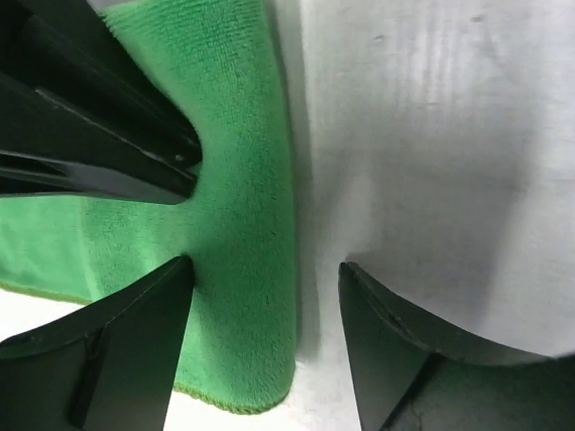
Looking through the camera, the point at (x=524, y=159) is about 11.0 centimetres away.
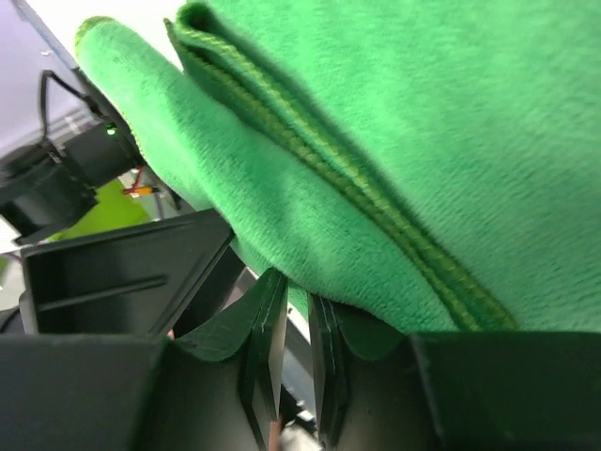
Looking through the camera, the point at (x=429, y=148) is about 8.1 centimetres away.
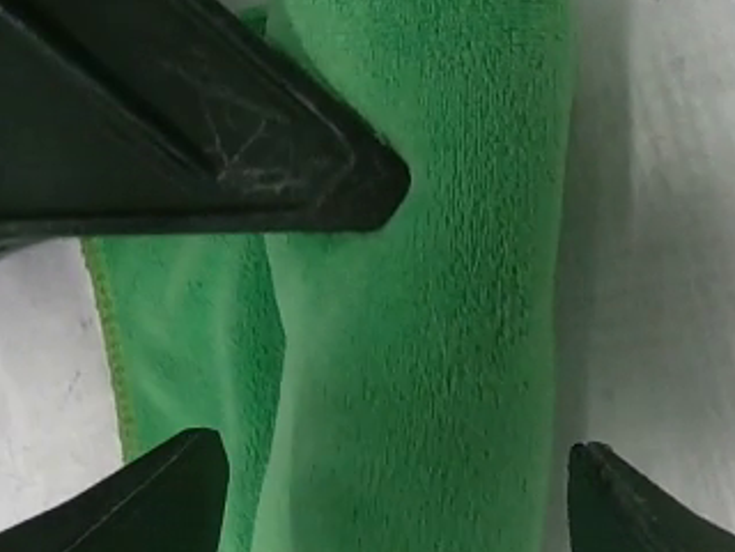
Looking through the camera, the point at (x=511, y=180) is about 16.3 centimetres away.
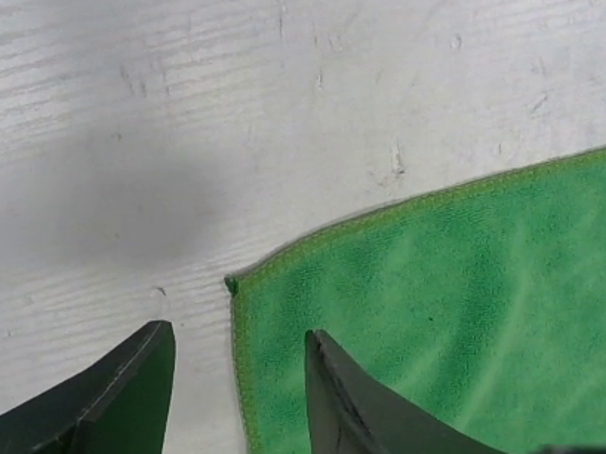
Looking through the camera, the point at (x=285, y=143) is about 20.2 centimetres away.
